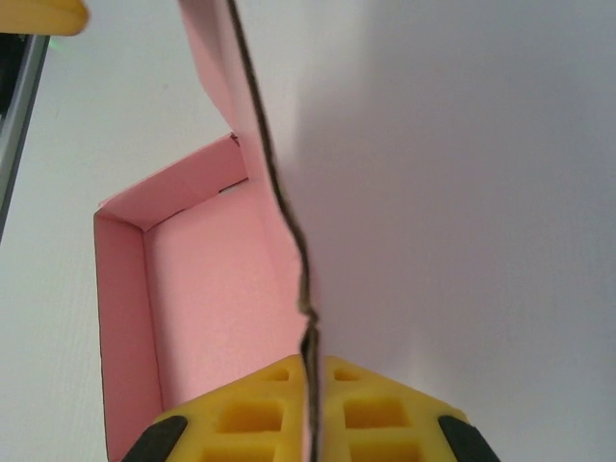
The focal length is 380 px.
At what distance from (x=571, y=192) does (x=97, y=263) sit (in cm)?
26.3

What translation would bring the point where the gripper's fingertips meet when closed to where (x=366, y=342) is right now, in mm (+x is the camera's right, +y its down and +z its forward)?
(29, 24, 107)

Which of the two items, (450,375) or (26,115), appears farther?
(26,115)

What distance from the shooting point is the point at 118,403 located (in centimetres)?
19.9

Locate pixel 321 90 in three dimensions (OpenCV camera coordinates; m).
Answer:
(0.008, -0.093, 0.250)

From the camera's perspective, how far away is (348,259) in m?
0.215

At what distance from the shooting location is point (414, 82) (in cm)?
23.1

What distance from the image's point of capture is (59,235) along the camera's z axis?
293 mm

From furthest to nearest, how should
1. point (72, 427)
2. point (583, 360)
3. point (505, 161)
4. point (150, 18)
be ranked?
point (150, 18)
point (72, 427)
point (505, 161)
point (583, 360)

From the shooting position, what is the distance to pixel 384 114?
0.759ft

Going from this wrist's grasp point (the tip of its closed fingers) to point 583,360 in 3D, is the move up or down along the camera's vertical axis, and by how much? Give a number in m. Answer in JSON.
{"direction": "down", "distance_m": 0.023}

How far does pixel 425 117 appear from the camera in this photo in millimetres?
222

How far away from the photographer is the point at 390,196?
0.712 ft

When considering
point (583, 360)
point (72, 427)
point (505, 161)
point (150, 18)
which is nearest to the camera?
point (583, 360)

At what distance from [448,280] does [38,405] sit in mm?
282

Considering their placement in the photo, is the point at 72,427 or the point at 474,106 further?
the point at 72,427

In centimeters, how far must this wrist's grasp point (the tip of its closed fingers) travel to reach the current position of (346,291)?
11.9

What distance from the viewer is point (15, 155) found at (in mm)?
337

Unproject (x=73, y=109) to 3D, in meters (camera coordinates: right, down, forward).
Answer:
(-0.208, -0.107, 0.328)

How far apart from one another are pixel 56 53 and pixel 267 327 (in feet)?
1.130

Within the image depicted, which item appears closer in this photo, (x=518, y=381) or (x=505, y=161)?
(x=518, y=381)

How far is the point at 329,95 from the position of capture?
0.811 feet

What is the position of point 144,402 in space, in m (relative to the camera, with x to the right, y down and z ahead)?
(-0.094, 0.099, 0.214)

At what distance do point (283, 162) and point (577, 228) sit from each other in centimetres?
16.7

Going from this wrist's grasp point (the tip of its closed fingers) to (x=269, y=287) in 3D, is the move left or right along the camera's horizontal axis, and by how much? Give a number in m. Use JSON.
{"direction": "left", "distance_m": 0.025}

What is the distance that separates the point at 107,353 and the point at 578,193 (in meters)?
0.262

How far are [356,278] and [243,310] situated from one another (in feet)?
0.232
